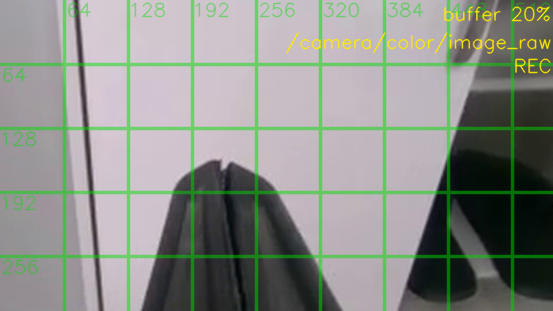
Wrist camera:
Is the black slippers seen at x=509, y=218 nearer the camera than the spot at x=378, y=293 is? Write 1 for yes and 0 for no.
0
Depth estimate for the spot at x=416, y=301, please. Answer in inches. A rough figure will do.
37
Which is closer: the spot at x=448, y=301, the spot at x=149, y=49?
spot at x=149, y=49
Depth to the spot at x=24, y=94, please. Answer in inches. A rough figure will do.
28
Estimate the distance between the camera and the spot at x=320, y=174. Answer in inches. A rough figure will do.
19
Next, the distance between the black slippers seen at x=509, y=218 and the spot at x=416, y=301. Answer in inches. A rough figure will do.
9
